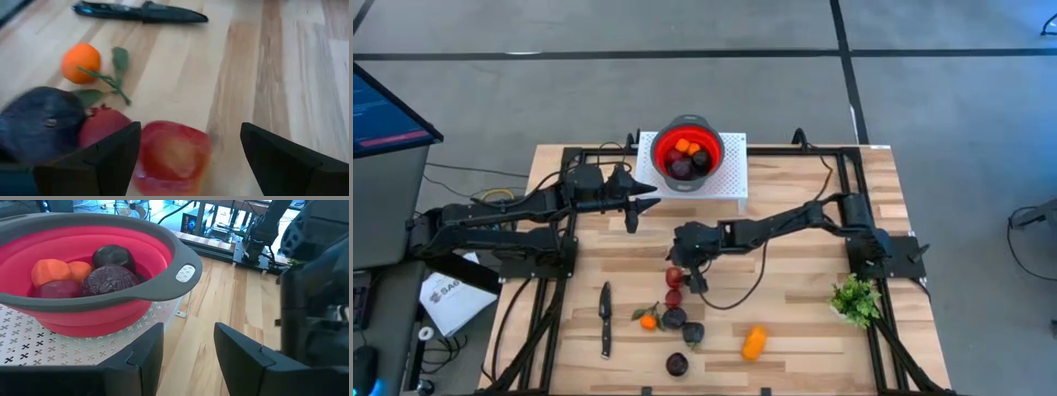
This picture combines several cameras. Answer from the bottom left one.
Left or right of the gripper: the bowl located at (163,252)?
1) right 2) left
2
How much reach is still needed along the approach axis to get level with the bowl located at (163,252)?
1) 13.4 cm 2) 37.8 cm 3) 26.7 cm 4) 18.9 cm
1
